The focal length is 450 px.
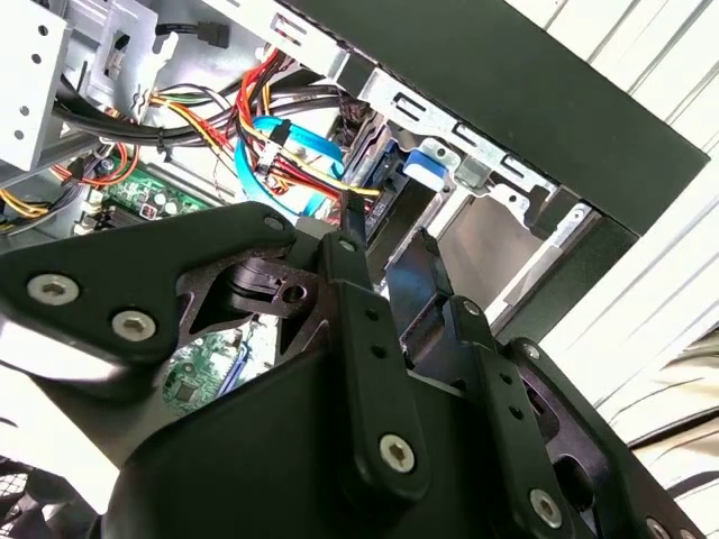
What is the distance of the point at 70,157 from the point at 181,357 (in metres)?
0.202

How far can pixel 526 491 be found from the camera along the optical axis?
0.071 metres

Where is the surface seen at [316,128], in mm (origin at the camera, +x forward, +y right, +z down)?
(312, -29, -98)

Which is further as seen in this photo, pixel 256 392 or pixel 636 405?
pixel 636 405

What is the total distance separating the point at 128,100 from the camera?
0.258m

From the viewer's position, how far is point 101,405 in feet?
0.215

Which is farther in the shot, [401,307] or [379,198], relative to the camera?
[379,198]

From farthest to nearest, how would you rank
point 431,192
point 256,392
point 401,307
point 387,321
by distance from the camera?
point 431,192 > point 401,307 > point 387,321 > point 256,392

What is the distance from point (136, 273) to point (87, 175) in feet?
0.912

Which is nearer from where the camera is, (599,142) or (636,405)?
(599,142)

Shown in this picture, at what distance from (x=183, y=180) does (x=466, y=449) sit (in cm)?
30.9

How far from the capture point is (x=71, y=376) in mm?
63

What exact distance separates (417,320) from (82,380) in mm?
90

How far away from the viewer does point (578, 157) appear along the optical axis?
15.8cm

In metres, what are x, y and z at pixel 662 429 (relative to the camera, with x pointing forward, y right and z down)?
(0.420, 0.291, 0.155)

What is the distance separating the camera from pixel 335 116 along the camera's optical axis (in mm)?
298

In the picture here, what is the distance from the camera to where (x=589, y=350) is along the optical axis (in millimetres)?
416

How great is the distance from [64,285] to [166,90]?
263 millimetres

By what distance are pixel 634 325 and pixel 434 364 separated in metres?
0.368

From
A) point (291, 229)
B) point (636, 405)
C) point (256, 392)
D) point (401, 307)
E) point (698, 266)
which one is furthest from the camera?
point (636, 405)

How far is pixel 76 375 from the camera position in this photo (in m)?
0.063

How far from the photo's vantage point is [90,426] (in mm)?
62

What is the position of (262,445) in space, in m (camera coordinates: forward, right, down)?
(0.064, -0.014, 0.026)
